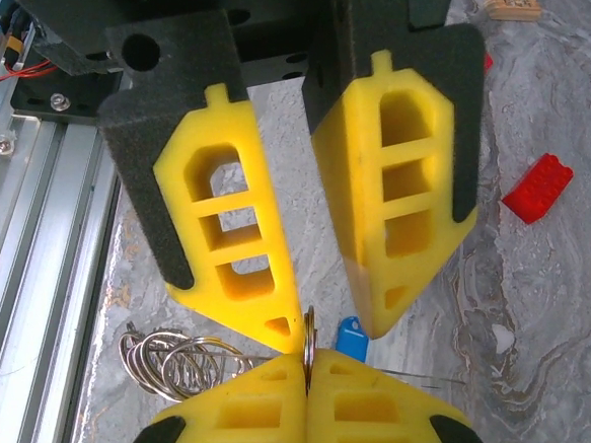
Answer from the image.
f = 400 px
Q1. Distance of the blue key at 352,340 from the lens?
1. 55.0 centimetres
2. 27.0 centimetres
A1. 2

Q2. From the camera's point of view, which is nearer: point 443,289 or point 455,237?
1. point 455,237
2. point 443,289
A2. 1

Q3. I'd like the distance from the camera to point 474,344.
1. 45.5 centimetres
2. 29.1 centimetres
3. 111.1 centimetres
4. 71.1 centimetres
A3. 2

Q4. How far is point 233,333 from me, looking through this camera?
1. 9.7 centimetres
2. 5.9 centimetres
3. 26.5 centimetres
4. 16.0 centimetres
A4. 3

